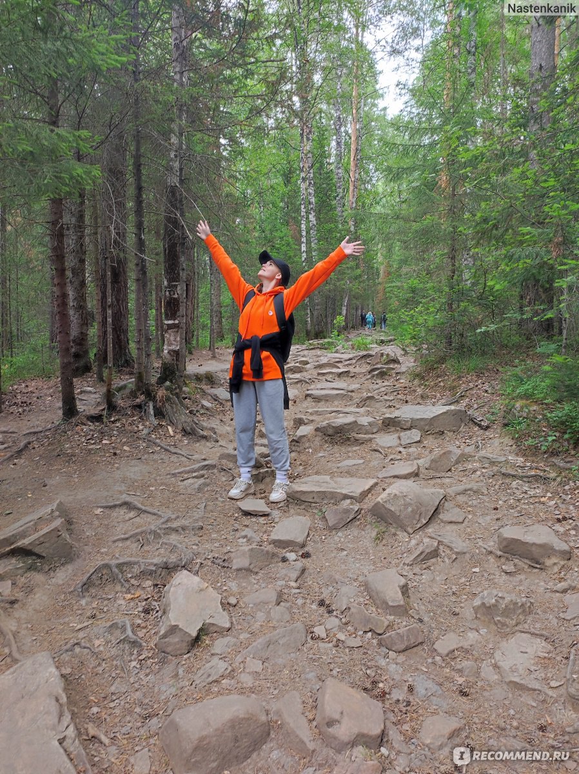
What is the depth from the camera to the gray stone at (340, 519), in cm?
434.0
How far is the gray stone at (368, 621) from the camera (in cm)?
301.6
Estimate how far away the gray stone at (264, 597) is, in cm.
330.9
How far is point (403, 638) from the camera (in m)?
2.852
